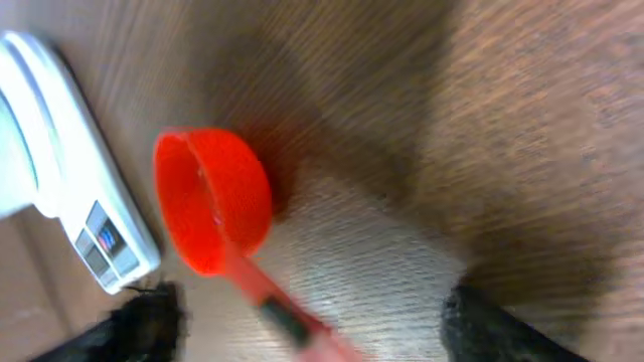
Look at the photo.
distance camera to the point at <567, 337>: 7.9cm.
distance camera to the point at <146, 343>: 6.9cm.
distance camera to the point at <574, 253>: 7.3cm.
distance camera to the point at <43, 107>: 22.5cm.
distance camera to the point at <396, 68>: 8.7cm.
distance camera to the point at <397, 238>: 10.3cm.
